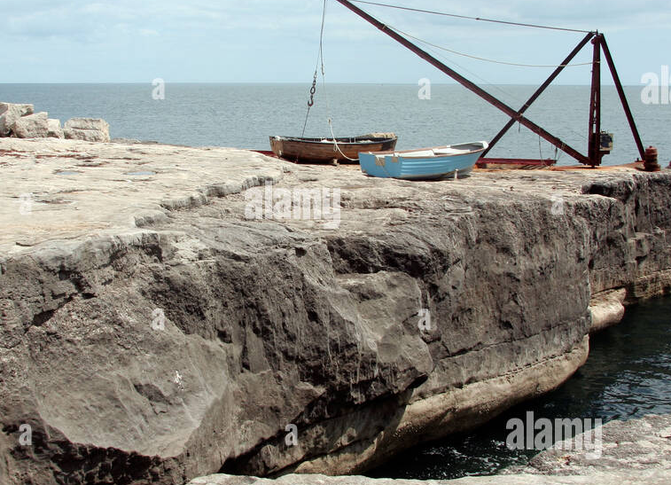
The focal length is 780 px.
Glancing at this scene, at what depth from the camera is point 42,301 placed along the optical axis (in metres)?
7.89

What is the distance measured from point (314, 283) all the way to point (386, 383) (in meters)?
2.10

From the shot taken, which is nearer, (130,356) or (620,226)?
(130,356)

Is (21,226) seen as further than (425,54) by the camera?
No

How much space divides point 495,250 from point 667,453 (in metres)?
5.47

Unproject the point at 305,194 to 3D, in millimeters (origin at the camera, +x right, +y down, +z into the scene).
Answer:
(-529, -832, 13575)

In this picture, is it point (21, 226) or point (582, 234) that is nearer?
point (21, 226)

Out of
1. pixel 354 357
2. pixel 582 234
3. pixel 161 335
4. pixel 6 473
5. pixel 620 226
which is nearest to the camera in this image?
pixel 6 473

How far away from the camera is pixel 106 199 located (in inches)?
443

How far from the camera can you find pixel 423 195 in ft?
49.7

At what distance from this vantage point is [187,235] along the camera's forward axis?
9864 millimetres

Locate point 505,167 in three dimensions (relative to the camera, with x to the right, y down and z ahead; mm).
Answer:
(5937, -2635, 27700)

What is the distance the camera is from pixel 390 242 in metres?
12.6

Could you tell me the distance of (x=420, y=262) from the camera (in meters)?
12.9

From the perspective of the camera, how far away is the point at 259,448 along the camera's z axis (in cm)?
1026

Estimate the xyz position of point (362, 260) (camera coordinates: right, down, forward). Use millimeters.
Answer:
(409, 277, 12204)

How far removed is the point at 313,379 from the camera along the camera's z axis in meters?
10.8

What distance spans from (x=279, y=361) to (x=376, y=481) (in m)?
3.07

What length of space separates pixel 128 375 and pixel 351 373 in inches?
149

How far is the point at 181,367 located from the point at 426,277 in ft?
17.5

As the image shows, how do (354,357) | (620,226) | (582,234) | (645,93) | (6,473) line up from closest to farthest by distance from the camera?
1. (6,473)
2. (354,357)
3. (582,234)
4. (620,226)
5. (645,93)

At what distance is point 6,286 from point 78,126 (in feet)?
56.0

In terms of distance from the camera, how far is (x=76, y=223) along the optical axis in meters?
9.38
